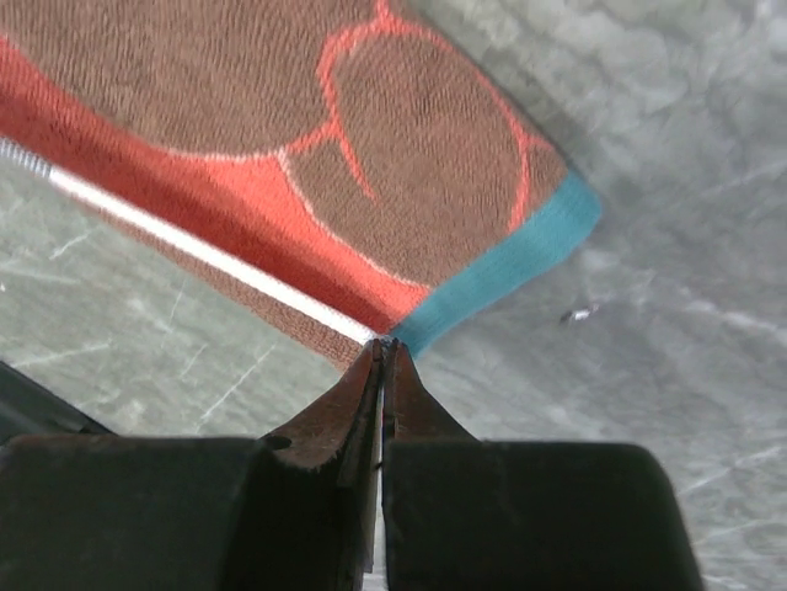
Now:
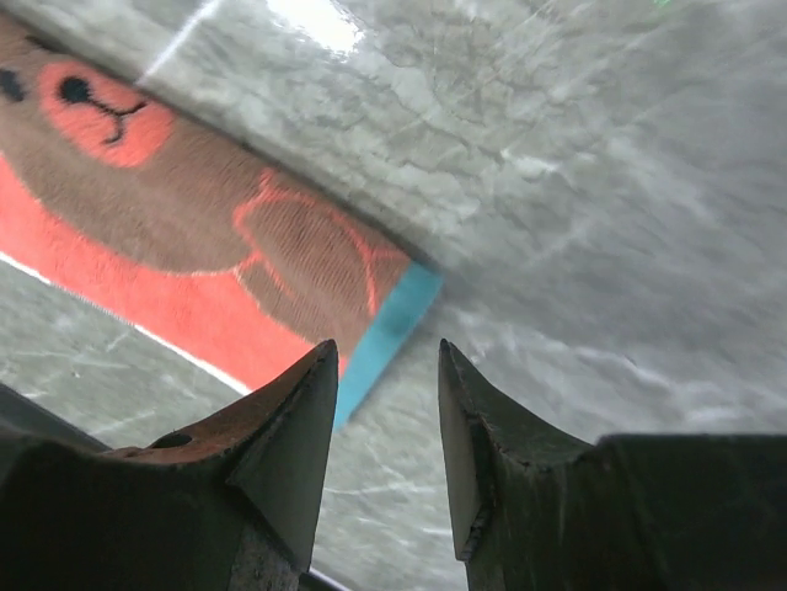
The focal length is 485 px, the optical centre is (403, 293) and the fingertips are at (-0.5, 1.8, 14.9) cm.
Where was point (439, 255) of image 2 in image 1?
[589, 164]
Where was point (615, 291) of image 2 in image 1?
out of view
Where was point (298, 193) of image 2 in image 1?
[429, 30]
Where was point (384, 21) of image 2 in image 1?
out of view
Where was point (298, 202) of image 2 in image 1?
[431, 43]
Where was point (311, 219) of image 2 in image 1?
[449, 73]
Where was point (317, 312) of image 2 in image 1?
[408, 220]
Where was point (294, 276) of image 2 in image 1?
[399, 159]
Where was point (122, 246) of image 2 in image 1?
[103, 99]
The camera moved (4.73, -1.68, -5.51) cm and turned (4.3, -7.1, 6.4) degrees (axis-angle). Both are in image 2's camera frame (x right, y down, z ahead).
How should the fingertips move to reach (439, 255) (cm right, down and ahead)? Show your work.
In image 1: (589, 164)
Lens distortion: small
Corrected for the turn = (589, 164) rotated by (-4.3, 7.1, -6.4) degrees = (643, 172)
Parallax in x = 643 − 439 = 204 px
Pixels from centre = 643 − 403 = 240 px
Depth = (focal length × move right − pixels from centre × move ahead) / parallax = (485 × 4.73 − 240 × (-5.51)) / 204 = (2294.05 − (-1322.4)) / 204 = 3616.45 / 204 = 17.7 cm
Right of the camera = (x − centre x) × depth / focal length = (439 − 403) × 17.7 / 485 = 1.3 cm
Down from the camera = (y − centre y) × depth / focal length = (255 − 293) × 17.7 / 485 = -1.4 cm
Offset = (right, down, depth) − fingertips = (1.3, -1.4, 17.7) − (-0.5, 1.8, 14.9) = (1.8, -3.2, 2.8) cm
Between the fingers? no
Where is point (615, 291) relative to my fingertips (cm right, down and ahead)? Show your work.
In image 1: out of view, so can't triangulate
Depth by eye ≈ 16.5 cm
Right of the camera = (x − centre x) × depth / focal length = (615 − 403) × 16.5 / 485 = 7.2 cm
Down from the camera = (y − centre y) × depth / focal length = (291 − 293) × 16.5 / 485 = -0.1 cm
Offset = (right, down, depth) − fingertips = (7.2, -0.1, 16.5) − (-0.5, 1.8, 14.9) = (7.7, -1.9, 1.6) cm
Between the fingers? no
